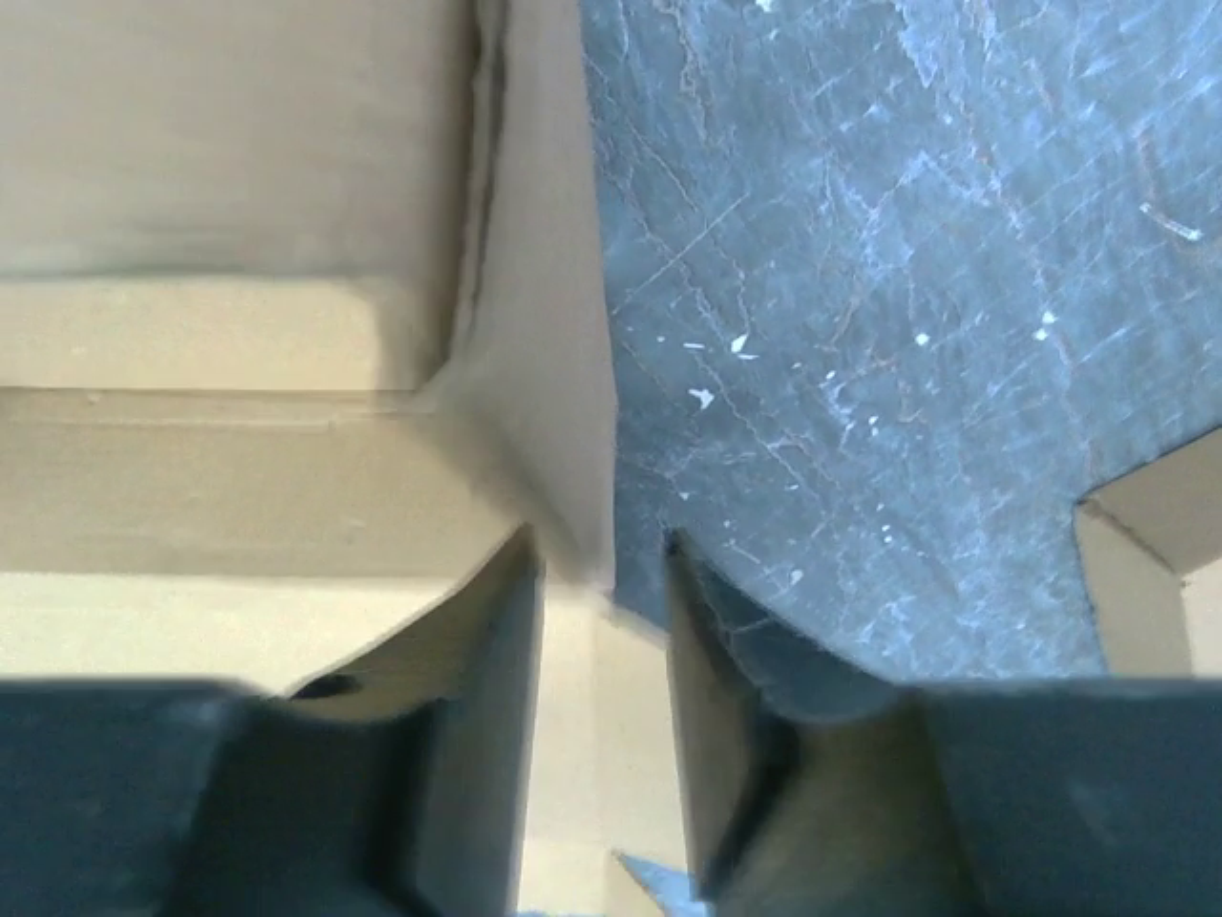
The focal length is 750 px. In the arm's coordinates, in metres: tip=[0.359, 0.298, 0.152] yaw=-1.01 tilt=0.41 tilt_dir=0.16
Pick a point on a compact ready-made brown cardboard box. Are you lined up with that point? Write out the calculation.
Compact ready-made brown cardboard box: pixel (308, 354)
Going straight down, the gripper lands at: (540, 323)
Gap right in the picture: about -0.074 m
Gap up in the picture: about 0.004 m
Picture right, in the arm's axes = (cos(yaw), sin(yaw)) = (cos(-1.01), sin(-1.01)) = (0.532, -0.847)
Picture up, in the arm's axes = (-sin(yaw), cos(yaw)) = (0.847, 0.532)
Move = gap right * picture right + gap up * picture up = -0.074 * (0.532, -0.847) + 0.004 * (0.847, 0.532) = (-0.036, 0.065) m
New position = tip + move = (0.359, 0.298) + (-0.036, 0.065) = (0.323, 0.363) m
Distance to move = sqrt((-0.036)^2 + 0.065^2) = 0.074 m
Lined up (within 0.02 m)? 0.074 >= 0.02, so no
